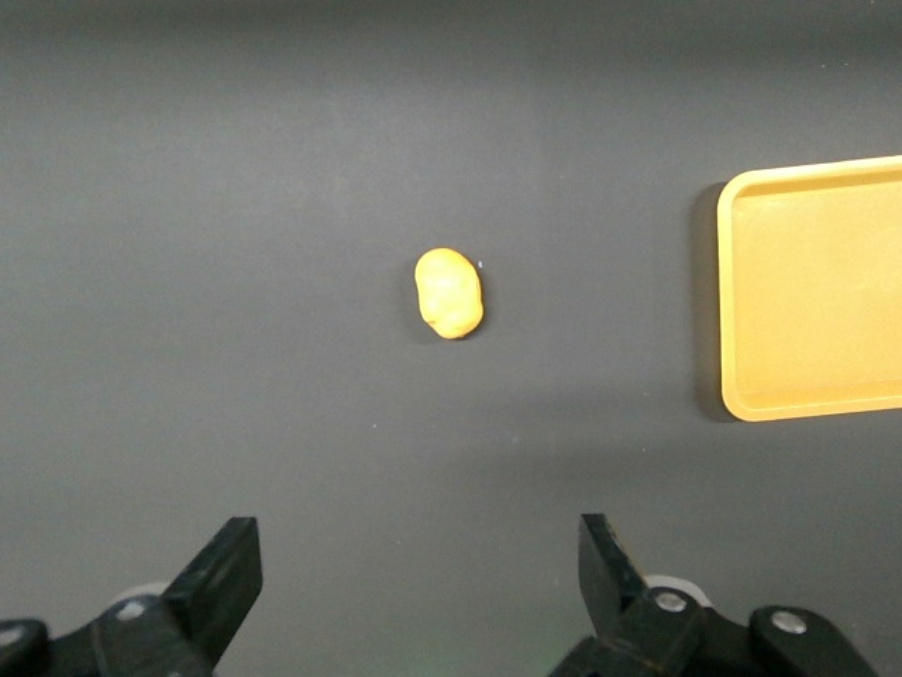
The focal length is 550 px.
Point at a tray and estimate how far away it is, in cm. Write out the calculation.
Position in the image: (809, 236)
Opposite edges: (808, 165), (815, 413)
Span in pixels = √((815 - 808)² + (413 - 165)²) = 248 px
True span ≈ 26.0 cm
Depth = focal length · true span / span in pixels = 550 · 26.0 / 248 = 57.7 cm
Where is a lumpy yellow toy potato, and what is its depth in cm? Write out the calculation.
Position in the image: (448, 288)
Opposite edges: (442, 249), (456, 338)
Span in pixels = √((456 - 442)² + (338 - 249)²) = 90 px
True span ≈ 9.3 cm
Depth = focal length · true span / span in pixels = 550 · 9.3 / 90 = 56.8 cm
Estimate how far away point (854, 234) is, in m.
0.579
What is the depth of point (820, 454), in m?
0.621
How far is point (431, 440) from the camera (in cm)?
62.6
